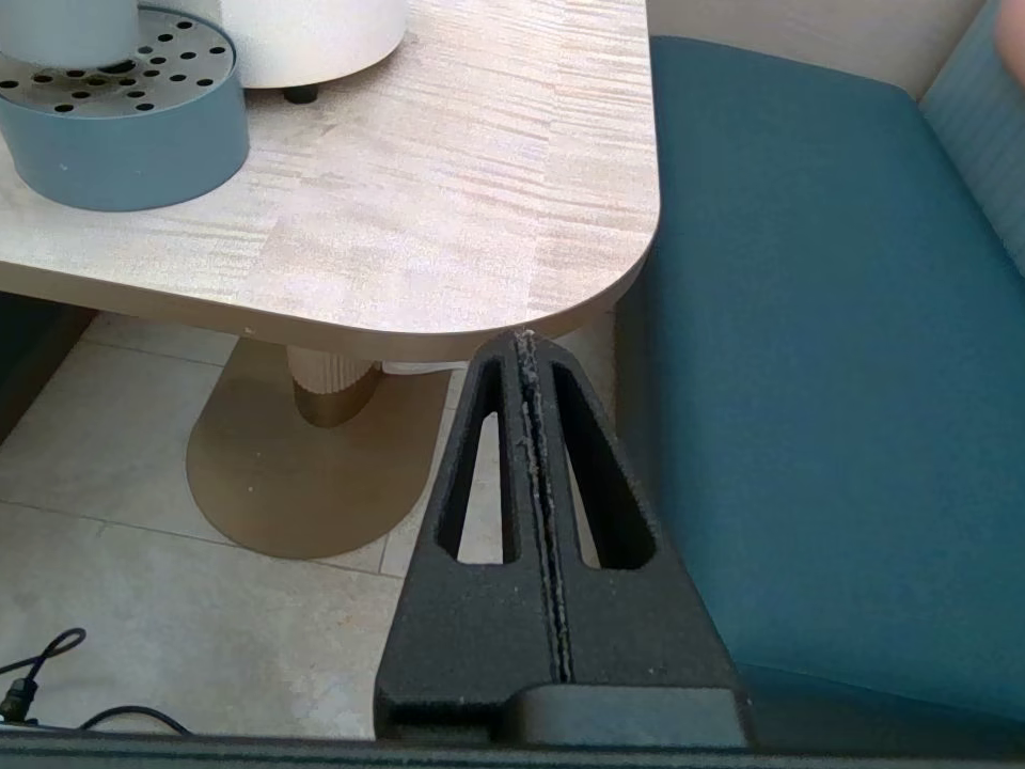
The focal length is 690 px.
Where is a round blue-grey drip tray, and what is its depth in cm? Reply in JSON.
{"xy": [125, 131], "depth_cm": 30.8}
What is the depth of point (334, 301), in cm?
31.0
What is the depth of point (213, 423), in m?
1.12
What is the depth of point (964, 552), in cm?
63.6
